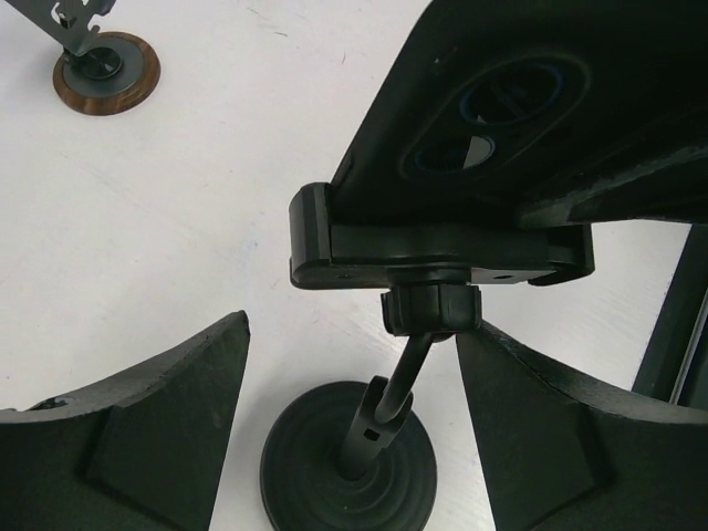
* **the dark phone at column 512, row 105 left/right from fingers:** 0.027 m to the right
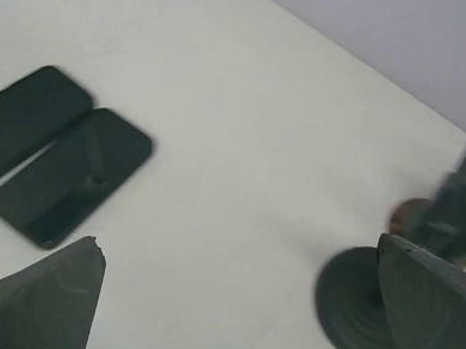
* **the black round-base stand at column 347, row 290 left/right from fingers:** 0.094 m to the right
